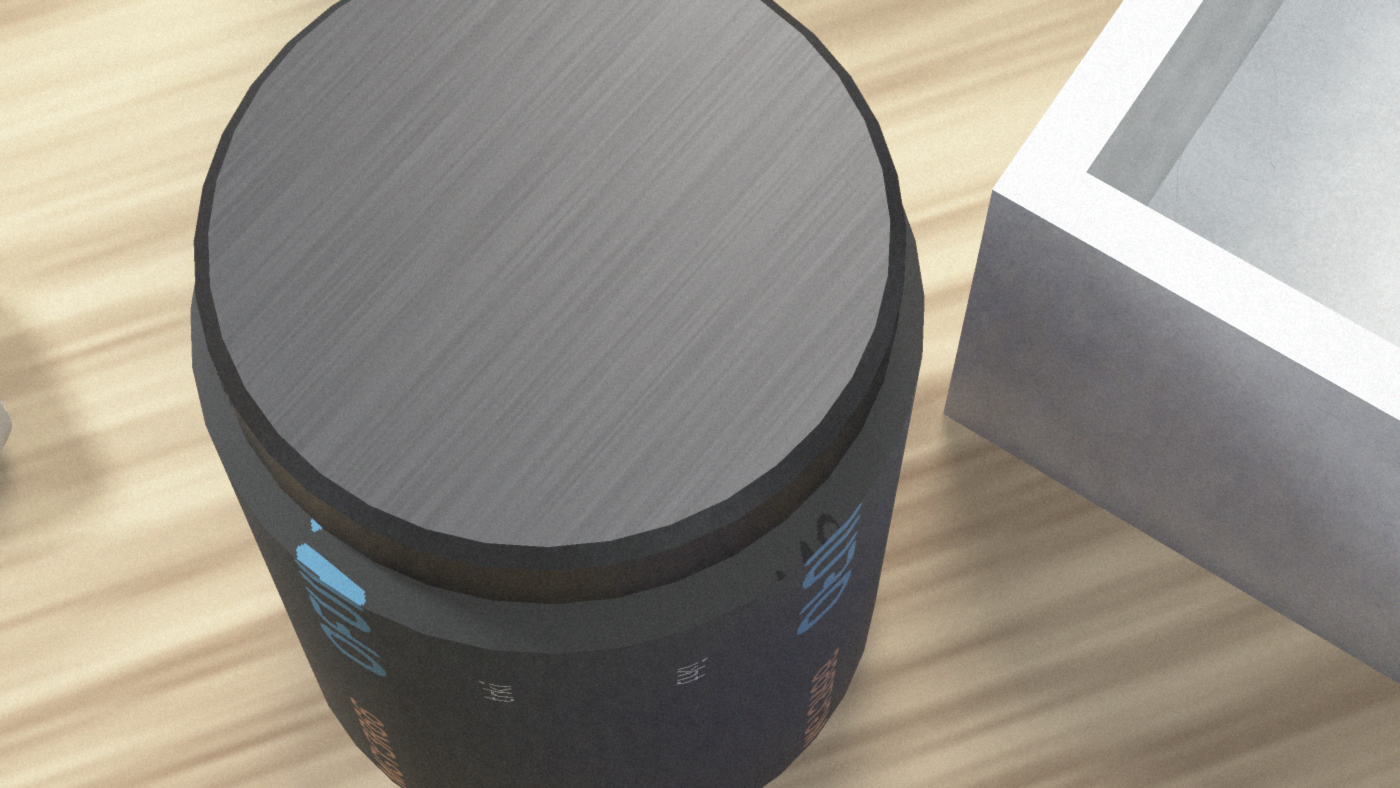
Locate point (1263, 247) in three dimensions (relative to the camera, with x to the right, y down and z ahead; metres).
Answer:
(0.091, -0.024, 0.424)

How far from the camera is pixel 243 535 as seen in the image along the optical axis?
0.406 metres

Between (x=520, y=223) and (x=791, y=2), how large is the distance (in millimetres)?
159

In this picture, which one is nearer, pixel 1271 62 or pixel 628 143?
pixel 628 143

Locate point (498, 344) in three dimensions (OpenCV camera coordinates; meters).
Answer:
(-0.023, -0.006, 0.292)

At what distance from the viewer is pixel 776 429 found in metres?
0.288

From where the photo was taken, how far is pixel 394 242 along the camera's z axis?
0.297 m

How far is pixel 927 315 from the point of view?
1.384 feet

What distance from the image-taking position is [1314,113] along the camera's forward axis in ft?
1.423

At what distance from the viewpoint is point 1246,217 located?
16.77 inches

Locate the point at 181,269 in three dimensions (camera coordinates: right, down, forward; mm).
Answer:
(-84, -20, 425)

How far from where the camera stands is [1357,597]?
15.02 inches

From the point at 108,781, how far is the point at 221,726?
0.72 inches

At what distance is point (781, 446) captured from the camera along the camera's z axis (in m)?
0.287

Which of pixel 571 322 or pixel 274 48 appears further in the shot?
pixel 274 48

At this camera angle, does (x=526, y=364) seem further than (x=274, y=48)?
No

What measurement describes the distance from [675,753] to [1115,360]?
83 mm

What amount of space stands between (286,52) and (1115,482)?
15.4 cm

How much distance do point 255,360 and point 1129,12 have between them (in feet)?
0.446

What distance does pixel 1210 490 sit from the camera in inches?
15.01

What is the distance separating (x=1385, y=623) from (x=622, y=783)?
117 mm
